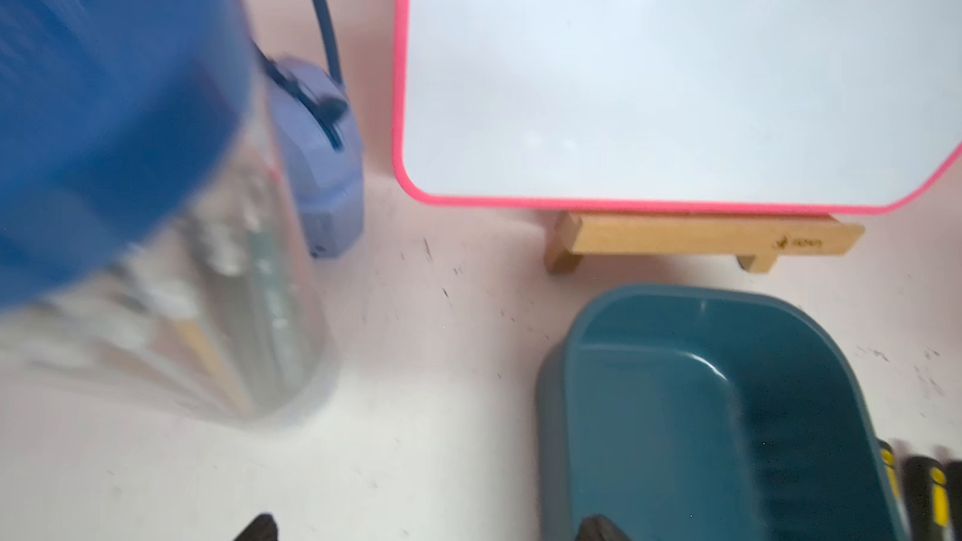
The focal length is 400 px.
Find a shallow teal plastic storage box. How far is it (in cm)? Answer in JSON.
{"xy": [702, 415], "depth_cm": 25.7}
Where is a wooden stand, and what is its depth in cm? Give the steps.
Position in the image: (758, 238)
Endpoints: (548, 242), (855, 241)
Size in pixels = √((855 - 548)² + (242 - 241)²) = 307 px
Actual size ≈ 18.8 cm
Distance from the camera = focal length × actual size / size in pixels = 400 × 18.8 / 307 = 24.5 cm
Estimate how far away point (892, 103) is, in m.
0.215
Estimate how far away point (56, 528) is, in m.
0.190
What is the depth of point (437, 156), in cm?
19.9
